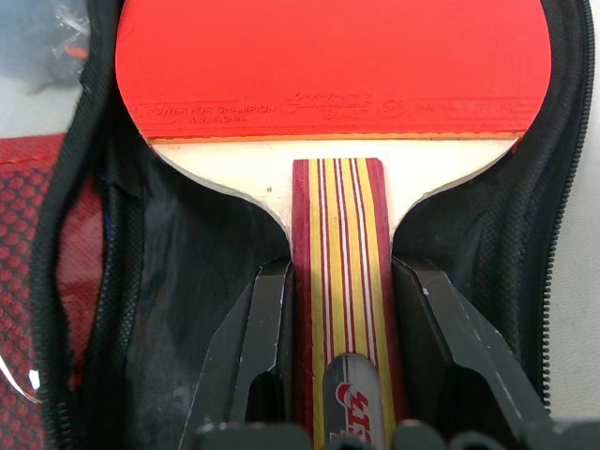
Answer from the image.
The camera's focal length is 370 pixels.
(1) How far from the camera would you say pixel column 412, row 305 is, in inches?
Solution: 3.0 in.
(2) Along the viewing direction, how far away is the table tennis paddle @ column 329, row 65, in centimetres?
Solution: 11.5 cm.
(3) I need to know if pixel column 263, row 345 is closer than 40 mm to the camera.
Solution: No.
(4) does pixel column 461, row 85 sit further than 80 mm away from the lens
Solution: Yes.
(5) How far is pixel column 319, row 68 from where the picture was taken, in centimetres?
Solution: 11.5 cm.
